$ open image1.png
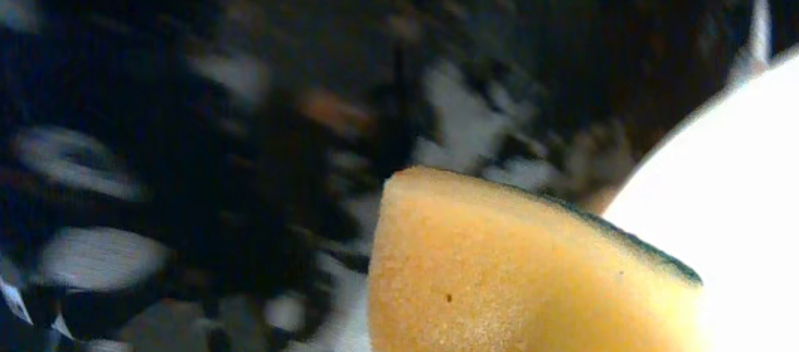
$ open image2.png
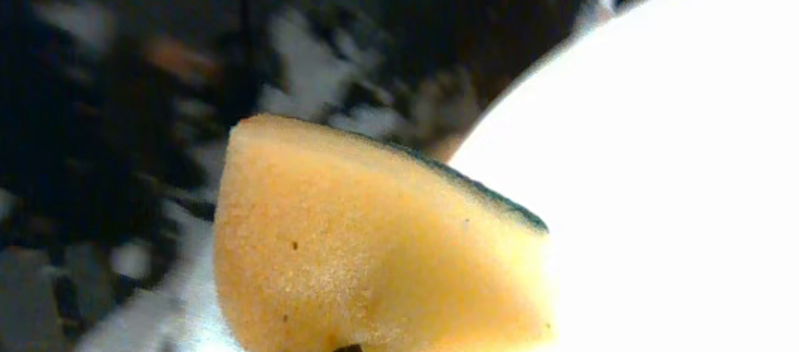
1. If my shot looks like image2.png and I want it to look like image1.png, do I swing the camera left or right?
left
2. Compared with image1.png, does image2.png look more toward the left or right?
right
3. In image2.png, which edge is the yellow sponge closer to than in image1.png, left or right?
left
